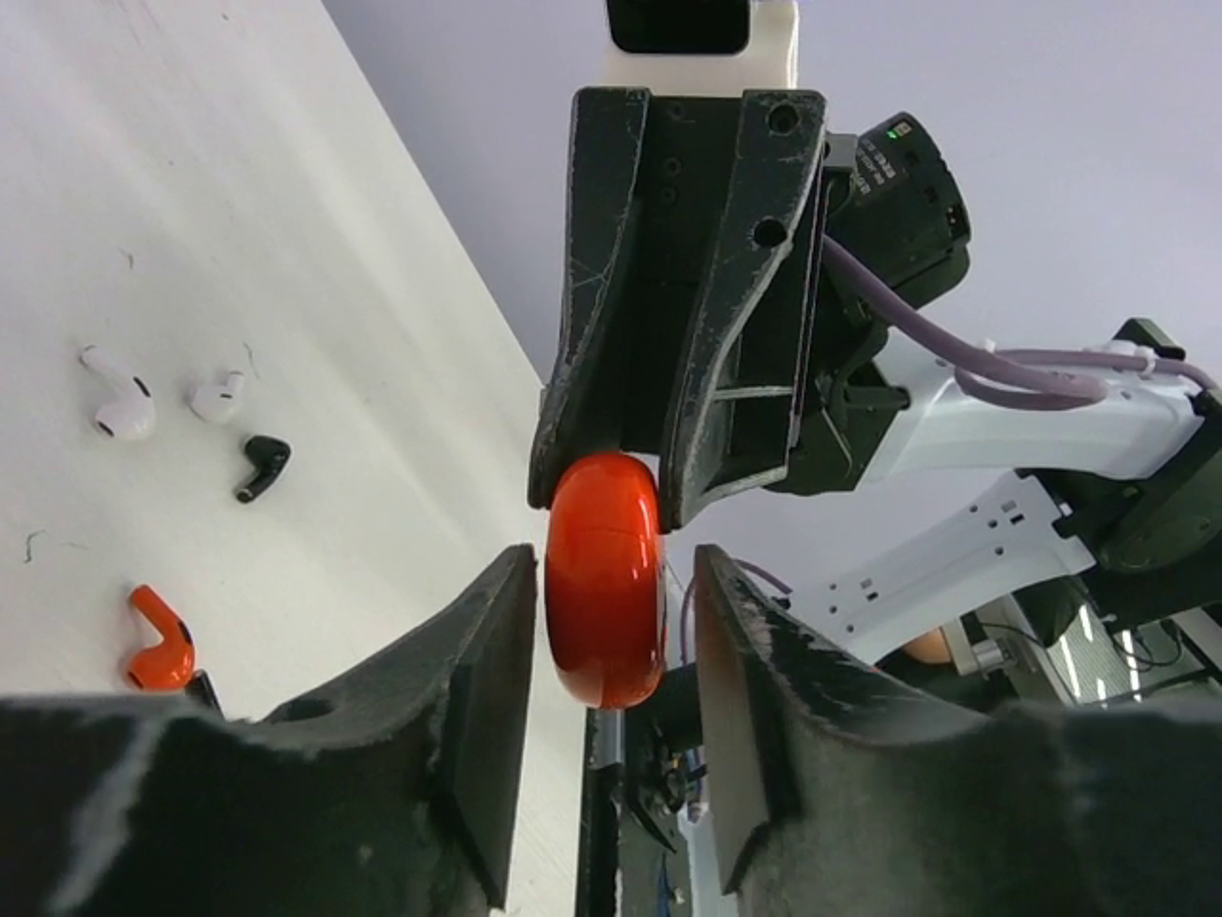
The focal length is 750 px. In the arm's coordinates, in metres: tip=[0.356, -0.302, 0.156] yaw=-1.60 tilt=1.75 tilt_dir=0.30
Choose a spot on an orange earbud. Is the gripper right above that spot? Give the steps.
Orange earbud: at (604, 568)
Where the gripper would land: (611, 553)
Error right in the image: about -0.010 m
Error up in the image: about -0.019 m
Image right, in the arm's axes = (cos(yaw), sin(yaw)) = (cos(-1.60), sin(-1.60)) = (-0.029, -1.000)
Image up, in the arm's axes = (-sin(yaw), cos(yaw)) = (1.000, -0.029)
Move = error right * image right + error up * image up = -0.010 * (-0.029, -1.000) + (-0.019) * (1.000, -0.029) = (-0.019, 0.011) m
New position = tip + move = (0.356, -0.302) + (-0.019, 0.011) = (0.337, -0.291) m
Length of the move = sqrt((-0.019)^2 + 0.011^2) = 0.022 m
Lined up (within 0.02 m)? 0.022 >= 0.02, so no
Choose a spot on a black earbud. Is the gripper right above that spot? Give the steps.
Black earbud: at (270, 453)
Where the gripper would land: (611, 553)
Error right in the image: about -0.021 m
Error up in the image: about 0.134 m
Image right, in the arm's axes = (cos(yaw), sin(yaw)) = (cos(-1.60), sin(-1.60)) = (-0.029, -1.000)
Image up, in the arm's axes = (-sin(yaw), cos(yaw)) = (1.000, -0.029)
Move = error right * image right + error up * image up = -0.021 * (-0.029, -1.000) + 0.134 * (1.000, -0.029) = (0.135, 0.017) m
New position = tip + move = (0.356, -0.302) + (0.135, 0.017) = (0.491, -0.285) m
Length of the move = sqrt(0.135^2 + 0.017^2) = 0.136 m
Lined up (within 0.02 m)? 0.136 >= 0.02, so no
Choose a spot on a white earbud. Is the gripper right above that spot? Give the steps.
White earbud: at (128, 419)
Where the gripper would land: (611, 553)
Error right in the image: about -0.063 m
Error up in the image: about 0.088 m
Image right, in the arm's axes = (cos(yaw), sin(yaw)) = (cos(-1.60), sin(-1.60)) = (-0.029, -1.000)
Image up, in the arm's axes = (-sin(yaw), cos(yaw)) = (1.000, -0.029)
Move = error right * image right + error up * image up = -0.063 * (-0.029, -1.000) + 0.088 * (1.000, -0.029) = (0.090, 0.060) m
New position = tip + move = (0.356, -0.302) + (0.090, 0.060) = (0.446, -0.242) m
Length of the move = sqrt(0.090^2 + 0.060^2) = 0.108 m
Lined up (within 0.02 m)? 0.108 >= 0.02, so no
